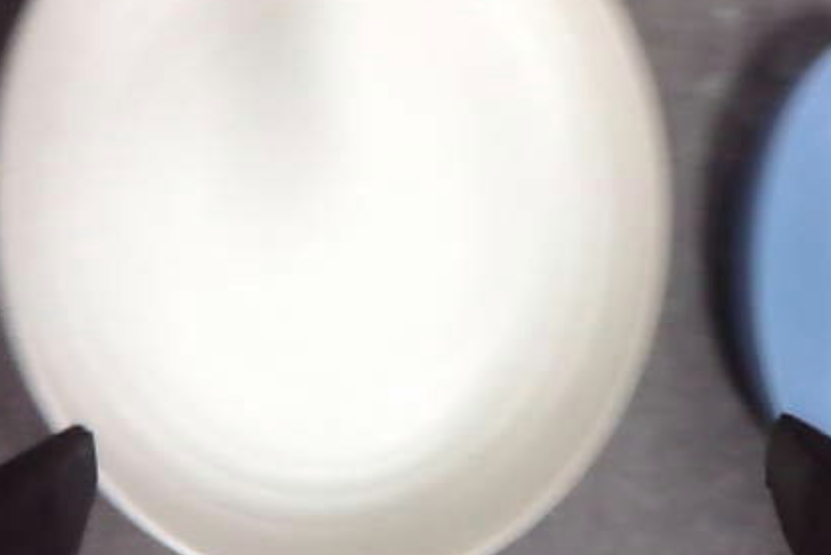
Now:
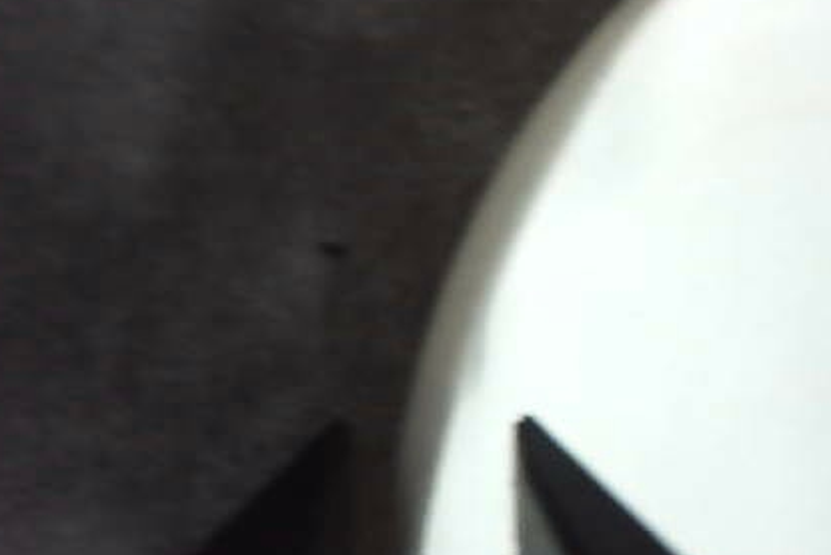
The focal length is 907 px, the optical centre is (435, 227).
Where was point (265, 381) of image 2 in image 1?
out of view
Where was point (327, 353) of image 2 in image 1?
out of view
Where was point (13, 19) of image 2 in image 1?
out of view
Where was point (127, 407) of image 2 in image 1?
out of view
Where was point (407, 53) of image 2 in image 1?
out of view
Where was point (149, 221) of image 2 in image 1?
out of view
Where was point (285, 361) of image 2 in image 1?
out of view
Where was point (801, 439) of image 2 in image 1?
[397, 241]
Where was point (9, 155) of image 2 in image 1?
out of view
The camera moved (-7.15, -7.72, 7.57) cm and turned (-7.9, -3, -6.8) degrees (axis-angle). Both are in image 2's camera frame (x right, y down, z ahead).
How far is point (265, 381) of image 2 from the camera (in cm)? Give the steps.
In image 1: out of view, so can't triangulate
Depth ≈ 12.3 cm
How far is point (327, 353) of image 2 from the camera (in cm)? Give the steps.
In image 1: out of view, so can't triangulate
Depth ≈ 12.7 cm
